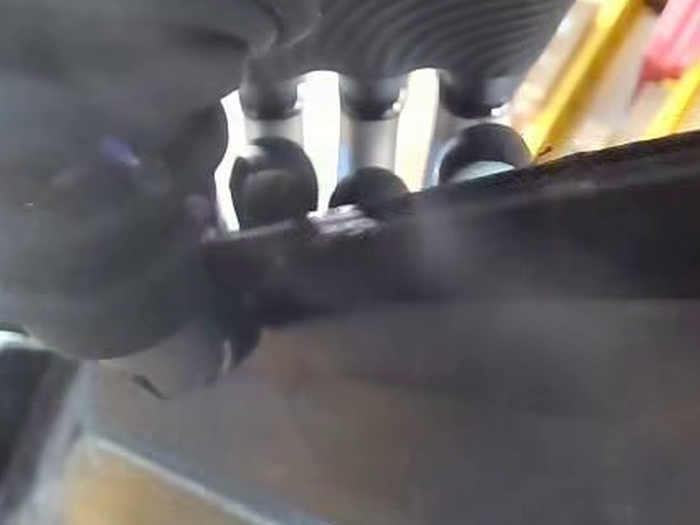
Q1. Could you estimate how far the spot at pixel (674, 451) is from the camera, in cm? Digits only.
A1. 6.9

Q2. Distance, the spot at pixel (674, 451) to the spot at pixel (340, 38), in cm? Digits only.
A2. 7.3

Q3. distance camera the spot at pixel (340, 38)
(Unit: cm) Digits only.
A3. 7.6

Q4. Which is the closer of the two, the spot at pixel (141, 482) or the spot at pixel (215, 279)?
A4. spot at pixel (215, 279)

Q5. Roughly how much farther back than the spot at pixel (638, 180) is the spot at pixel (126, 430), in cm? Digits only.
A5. 2.8

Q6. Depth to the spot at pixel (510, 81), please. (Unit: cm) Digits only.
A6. 9.8

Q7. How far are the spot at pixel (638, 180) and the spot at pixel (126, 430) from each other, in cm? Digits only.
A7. 10.8

